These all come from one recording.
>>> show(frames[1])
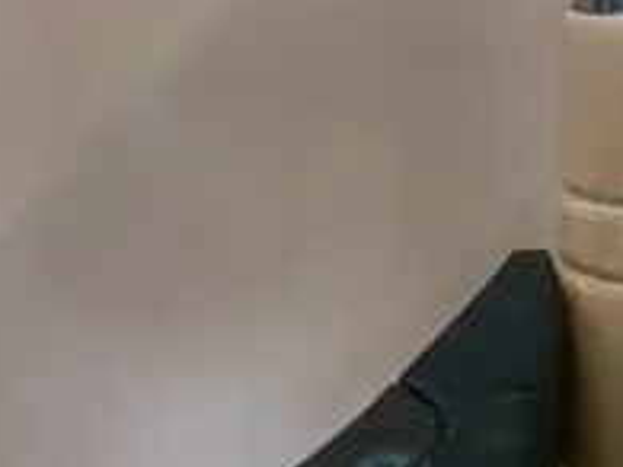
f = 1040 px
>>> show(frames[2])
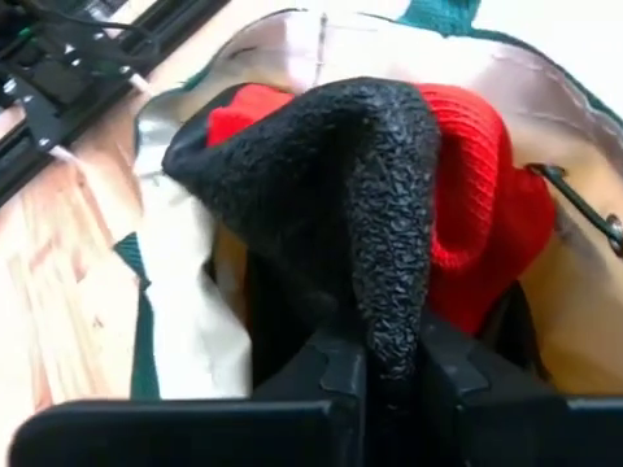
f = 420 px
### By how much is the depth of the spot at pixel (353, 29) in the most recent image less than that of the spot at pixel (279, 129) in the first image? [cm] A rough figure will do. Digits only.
3

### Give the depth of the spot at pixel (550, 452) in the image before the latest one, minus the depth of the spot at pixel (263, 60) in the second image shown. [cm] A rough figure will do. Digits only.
-6

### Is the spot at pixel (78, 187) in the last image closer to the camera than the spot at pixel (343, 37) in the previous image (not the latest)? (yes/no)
No

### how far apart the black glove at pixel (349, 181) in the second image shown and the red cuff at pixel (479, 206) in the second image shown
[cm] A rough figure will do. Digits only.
3

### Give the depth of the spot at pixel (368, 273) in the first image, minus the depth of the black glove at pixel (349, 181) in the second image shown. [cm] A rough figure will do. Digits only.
7

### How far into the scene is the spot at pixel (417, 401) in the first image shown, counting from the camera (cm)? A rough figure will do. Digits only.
7

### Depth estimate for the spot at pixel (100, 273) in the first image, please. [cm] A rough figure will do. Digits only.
15

